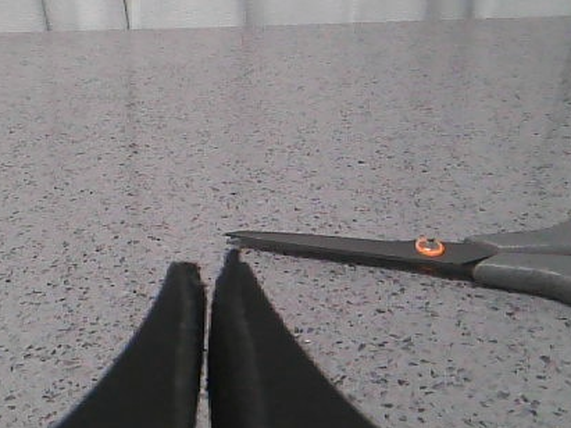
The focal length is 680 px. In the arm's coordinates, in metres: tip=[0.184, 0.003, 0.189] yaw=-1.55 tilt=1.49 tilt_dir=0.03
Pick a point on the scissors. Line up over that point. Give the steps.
Scissors: pixel (486, 257)
Spot straight below the gripper: below the picture
Error right in the picture ≈ 0.108 m
Error up in the picture ≈ 0.127 m
Picture right, in the arm's axes = (cos(yaw), sin(yaw)) = (cos(-1.55), sin(-1.55)) = (0.021, -1.000)
Picture up, in the arm's axes = (-sin(yaw), cos(yaw)) = (1.000, 0.021)
Move = error right · picture right + error up · picture up = 0.108 · (0.021, -1.000) + 0.127 · (1.000, 0.021) = (0.129, -0.105) m
Target = tip + move = (0.184, 0.003) + (0.129, -0.105) = (0.313, -0.102) m
Distance to move = √(0.129² + (-0.105)²) = 0.166 m
Lined up to begin with (within 0.02 m)? 0.166 ≥ 0.02, so no
